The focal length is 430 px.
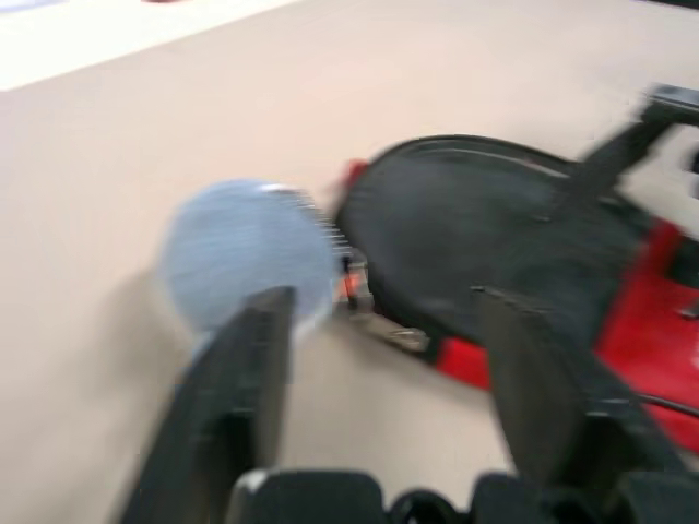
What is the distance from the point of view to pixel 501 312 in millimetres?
96

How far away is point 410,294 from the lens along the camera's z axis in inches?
7.66

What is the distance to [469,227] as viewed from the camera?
0.236 metres

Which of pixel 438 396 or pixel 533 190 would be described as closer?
pixel 438 396

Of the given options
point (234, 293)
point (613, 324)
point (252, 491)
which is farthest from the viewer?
point (613, 324)

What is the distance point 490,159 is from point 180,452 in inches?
10.40

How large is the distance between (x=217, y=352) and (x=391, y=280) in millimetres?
131

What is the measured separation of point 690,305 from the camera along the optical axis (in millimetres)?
207

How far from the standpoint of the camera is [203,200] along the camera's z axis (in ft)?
0.527

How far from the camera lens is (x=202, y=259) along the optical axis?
151 mm

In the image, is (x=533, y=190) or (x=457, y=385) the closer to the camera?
(x=457, y=385)

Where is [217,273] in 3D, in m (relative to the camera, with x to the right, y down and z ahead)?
(-0.046, 0.003, 0.149)

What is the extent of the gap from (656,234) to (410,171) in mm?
140

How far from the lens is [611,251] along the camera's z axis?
234mm

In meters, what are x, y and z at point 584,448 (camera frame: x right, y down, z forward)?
(0.038, 0.030, 0.069)

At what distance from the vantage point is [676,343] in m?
0.193

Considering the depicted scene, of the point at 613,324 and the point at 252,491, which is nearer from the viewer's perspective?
the point at 252,491

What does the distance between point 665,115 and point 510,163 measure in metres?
0.088

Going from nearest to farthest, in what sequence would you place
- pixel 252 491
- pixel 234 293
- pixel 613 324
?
1. pixel 252 491
2. pixel 234 293
3. pixel 613 324

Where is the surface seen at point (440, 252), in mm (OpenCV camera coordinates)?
(46, -6, 220)

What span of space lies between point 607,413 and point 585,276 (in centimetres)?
17.5

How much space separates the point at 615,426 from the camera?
0.066m
